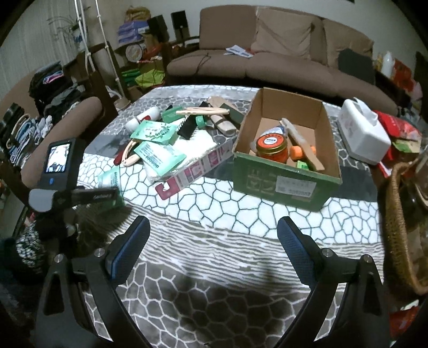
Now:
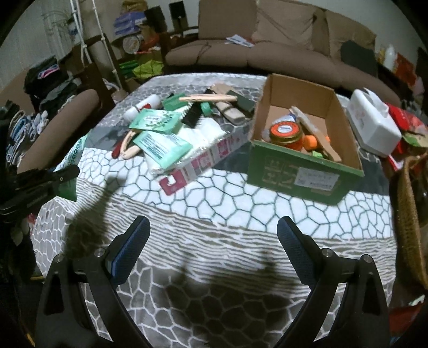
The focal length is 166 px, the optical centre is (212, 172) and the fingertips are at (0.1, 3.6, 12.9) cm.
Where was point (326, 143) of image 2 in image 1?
[310, 153]
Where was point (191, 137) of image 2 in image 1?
[186, 148]
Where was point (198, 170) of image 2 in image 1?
[190, 178]
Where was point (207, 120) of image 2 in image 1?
[200, 132]
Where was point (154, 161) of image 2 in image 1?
[152, 169]
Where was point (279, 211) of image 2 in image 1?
[261, 216]
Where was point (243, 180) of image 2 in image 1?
[230, 188]
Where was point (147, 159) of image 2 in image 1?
[146, 167]
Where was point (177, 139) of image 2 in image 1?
[173, 149]
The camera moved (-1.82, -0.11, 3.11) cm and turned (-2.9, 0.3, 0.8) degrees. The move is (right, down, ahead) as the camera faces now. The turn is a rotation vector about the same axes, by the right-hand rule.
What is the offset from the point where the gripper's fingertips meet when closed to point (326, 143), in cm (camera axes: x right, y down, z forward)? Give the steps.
In image 1: (310, 153)
Lens distortion: too large to triangulate
Depth ~ 24.6 cm
Right of the camera ~ 20.7 cm
Down from the camera ~ -5.3 cm
Offset = (right, down, depth) - fingertips = (20.7, -5.3, 24.6) - (0.1, 3.6, 12.9) = (20.6, -8.9, 11.7) cm
Between the fingers? no
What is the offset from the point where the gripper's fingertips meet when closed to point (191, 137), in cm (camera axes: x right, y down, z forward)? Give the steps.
In image 1: (186, 148)
Lens distortion: small
Without the rotation = (186, 148) rotated by (2.9, -0.3, -0.8) degrees = (184, 140)
Parallax in x = 184 - 191 = -7 px, too small to triangulate
Depth ~ 30.7 cm
Right of the camera = (x - centre x) * depth / focal length = (191 - 212) * 30.7 / 166 = -3.9 cm
Down from the camera = (y - centre y) * depth / focal length = (137 - 172) * 30.7 / 166 = -6.5 cm
Offset = (right, down, depth) - fingertips = (-3.9, -6.5, 30.7) - (0.1, 3.6, 12.9) = (-4.0, -10.1, 17.8) cm
Between the fingers? no
